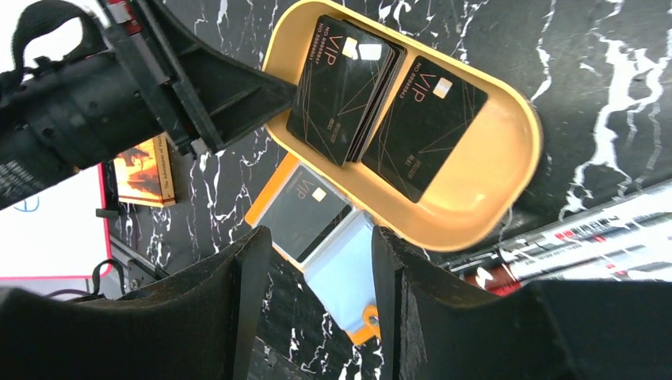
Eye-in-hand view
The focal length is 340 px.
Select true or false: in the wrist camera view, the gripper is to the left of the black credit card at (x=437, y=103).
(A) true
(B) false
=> (A)
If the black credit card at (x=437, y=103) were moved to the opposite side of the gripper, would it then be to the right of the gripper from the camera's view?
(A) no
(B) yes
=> (A)
